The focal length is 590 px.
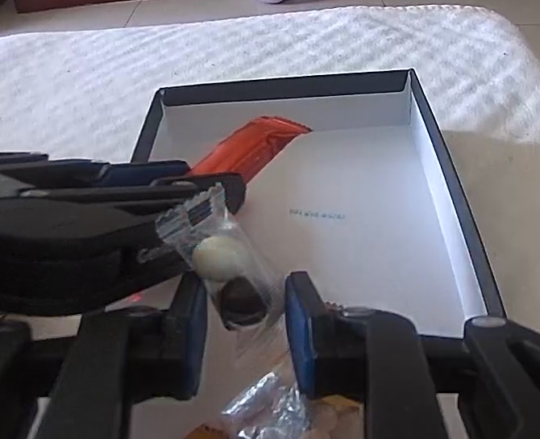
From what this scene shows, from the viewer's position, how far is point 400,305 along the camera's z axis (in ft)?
0.89

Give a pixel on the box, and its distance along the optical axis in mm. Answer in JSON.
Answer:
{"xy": [459, 209], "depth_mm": 274}

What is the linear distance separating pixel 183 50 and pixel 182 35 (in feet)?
0.10

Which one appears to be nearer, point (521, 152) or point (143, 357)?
point (143, 357)

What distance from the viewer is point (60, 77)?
0.50 m

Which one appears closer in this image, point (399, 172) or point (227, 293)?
point (227, 293)

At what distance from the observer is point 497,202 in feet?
1.04

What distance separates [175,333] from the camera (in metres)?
0.09

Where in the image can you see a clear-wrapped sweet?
(229, 265)

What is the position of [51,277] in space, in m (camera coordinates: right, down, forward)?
(-0.051, 0.015, 0.136)

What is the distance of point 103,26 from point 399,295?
5.503 feet

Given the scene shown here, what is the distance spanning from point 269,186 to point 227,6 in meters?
1.53

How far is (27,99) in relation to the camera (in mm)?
477

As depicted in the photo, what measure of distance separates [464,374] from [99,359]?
53 mm

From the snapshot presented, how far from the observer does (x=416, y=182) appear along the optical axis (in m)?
0.34

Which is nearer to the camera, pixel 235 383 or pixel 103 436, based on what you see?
pixel 103 436

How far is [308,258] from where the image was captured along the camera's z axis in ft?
0.98

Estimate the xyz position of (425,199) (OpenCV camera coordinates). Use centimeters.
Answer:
(8.6, -1.0, 32.5)

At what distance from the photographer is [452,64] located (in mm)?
442
